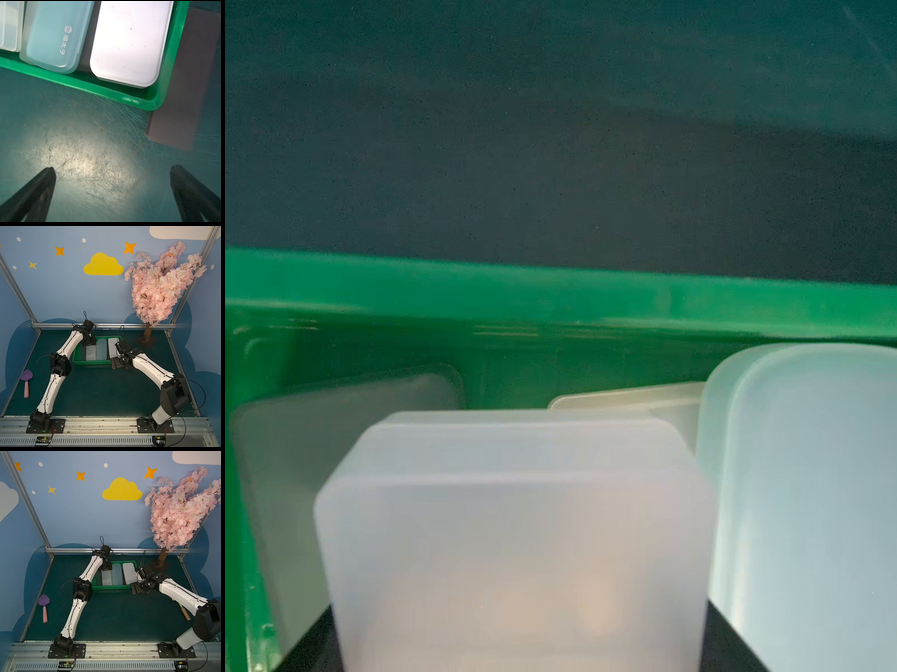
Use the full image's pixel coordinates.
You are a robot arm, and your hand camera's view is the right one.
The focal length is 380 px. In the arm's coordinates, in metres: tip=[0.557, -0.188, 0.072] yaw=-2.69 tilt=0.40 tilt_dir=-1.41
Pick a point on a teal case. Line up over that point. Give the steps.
Teal case: pixel (826, 495)
Spot straight below the gripper: (516, 479)
Error right in the picture ≈ 0.091 m
Error up in the picture ≈ 0.008 m, ignoring height (the point only appears below the landing spot because of the viewpoint)
Picture right, in the arm's axes = (cos(yaw), sin(yaw)) = (cos(-2.69), sin(-2.69)) = (-0.900, -0.436)
Picture up, in the arm's axes = (-sin(yaw), cos(yaw)) = (0.436, -0.900)
Move = error right × picture right + error up × picture up = 0.091 × (-0.900, -0.436) + 0.008 × (0.436, -0.900) = (-0.078, -0.047) m
New position = tip + move = (0.557, -0.188) + (-0.078, -0.047) = (0.479, -0.235) m
Length of the move = √((-0.078)² + (-0.047)²) = 0.091 m
Lined up to begin with (within 0.02 m)? 0.091 ≥ 0.02, so no
